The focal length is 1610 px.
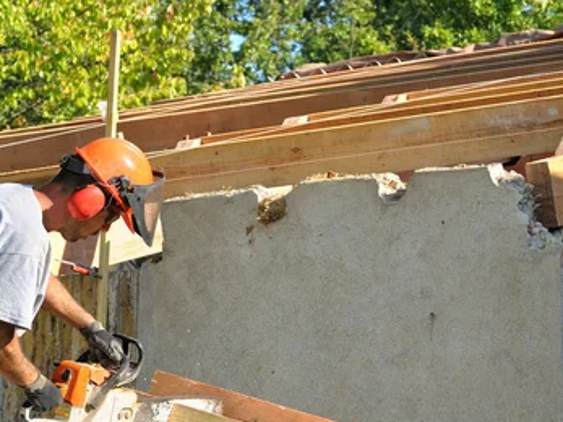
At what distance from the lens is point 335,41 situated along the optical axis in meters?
30.2

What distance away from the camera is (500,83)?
382 inches

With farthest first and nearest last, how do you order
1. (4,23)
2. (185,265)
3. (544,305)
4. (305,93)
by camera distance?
(4,23) → (305,93) → (185,265) → (544,305)

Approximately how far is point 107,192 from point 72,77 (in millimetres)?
16281

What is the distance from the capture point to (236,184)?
855cm

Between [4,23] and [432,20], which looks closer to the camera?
[4,23]

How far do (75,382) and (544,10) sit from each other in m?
21.5

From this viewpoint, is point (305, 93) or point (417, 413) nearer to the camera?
point (417, 413)

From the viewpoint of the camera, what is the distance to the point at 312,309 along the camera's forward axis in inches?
314

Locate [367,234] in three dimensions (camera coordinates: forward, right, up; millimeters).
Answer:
(7786, 416, -114)

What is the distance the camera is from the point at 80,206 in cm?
603

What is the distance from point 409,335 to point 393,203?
0.63 m

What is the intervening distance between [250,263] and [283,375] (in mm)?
602

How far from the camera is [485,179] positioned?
24.0ft

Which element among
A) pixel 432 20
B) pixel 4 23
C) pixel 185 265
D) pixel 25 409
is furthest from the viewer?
pixel 432 20

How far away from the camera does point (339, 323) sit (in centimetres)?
784

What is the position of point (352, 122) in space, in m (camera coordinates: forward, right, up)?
(8.89, 0.39, 0.49)

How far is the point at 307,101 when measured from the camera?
10748mm

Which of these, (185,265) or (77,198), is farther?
(185,265)

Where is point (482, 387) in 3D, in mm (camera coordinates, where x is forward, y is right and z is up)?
(7274, 909, -796)

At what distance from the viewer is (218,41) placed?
94.8 ft

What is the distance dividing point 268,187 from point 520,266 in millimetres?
1747

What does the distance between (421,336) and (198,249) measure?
1.47 m
